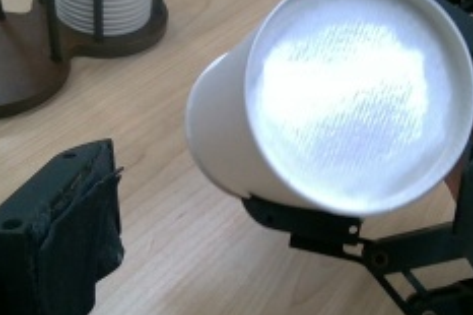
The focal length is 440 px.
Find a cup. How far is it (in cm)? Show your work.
Position in the image: (331, 108)
Edge pixels: (263, 23), (417, 196)
Apparent span = √((417 − 263)² + (196 − 23)²) = 232 px
True span ≈ 5.1 cm
Depth = focal length × true span / apparent span = 440 × 5.1 / 232 = 9.7 cm
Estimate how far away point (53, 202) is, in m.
0.075
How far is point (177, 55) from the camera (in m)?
0.358
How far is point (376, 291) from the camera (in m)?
0.249
